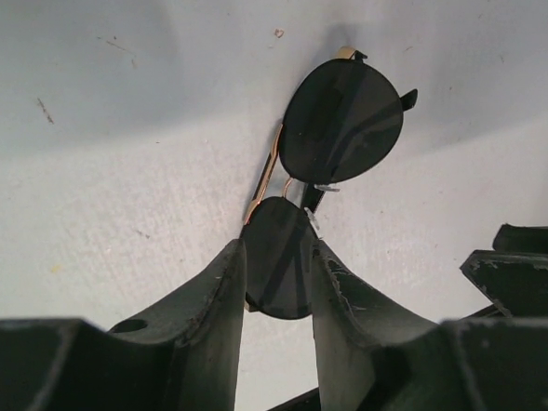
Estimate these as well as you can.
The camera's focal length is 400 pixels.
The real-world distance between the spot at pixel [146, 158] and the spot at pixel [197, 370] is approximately 139 mm.
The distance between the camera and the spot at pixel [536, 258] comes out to 158 mm.
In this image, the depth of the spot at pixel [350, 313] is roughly 79 mm.
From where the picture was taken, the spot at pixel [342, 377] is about 67 mm away.
